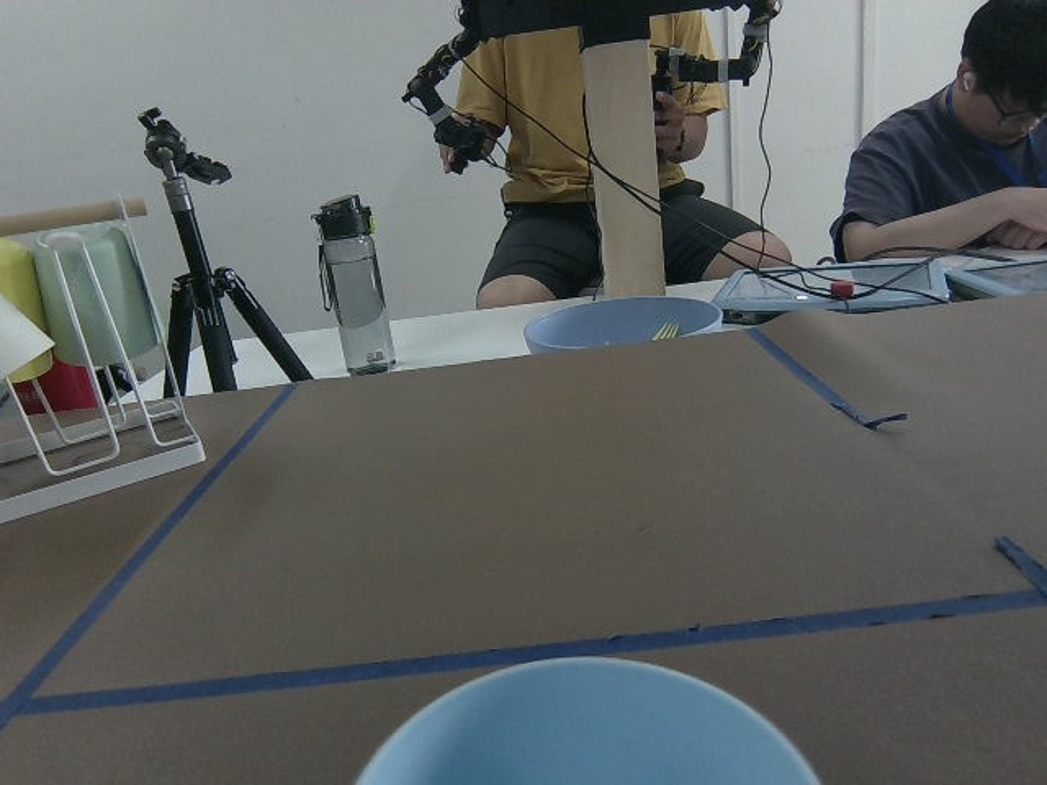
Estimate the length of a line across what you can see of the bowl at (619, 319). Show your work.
Real size ≈ 19.8 cm
Opposite edges: (523, 331), (719, 310)
Apparent size = sqrt((719 - 523)^2 + (331 - 310)^2) = 197 px
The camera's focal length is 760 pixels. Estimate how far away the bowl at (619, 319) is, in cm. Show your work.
Depth = focal length * real size / apparent size = 760 * 19.8 / 197 = 76.4 cm
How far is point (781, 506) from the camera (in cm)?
36.9
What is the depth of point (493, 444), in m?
0.486
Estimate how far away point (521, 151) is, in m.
1.659
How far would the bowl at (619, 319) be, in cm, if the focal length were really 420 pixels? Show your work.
Depth = focal length * real size / apparent size = 420 * 19.8 / 197 = 42.2 cm
